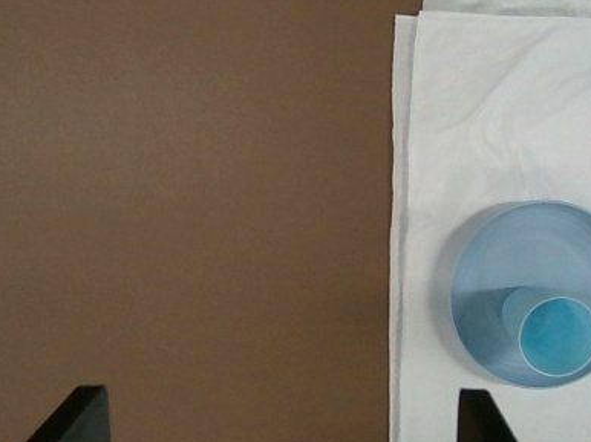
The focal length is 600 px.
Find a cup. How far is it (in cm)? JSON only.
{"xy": [558, 335], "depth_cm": 58.9}
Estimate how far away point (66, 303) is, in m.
0.62
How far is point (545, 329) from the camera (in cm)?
59.9
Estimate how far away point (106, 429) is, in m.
0.15
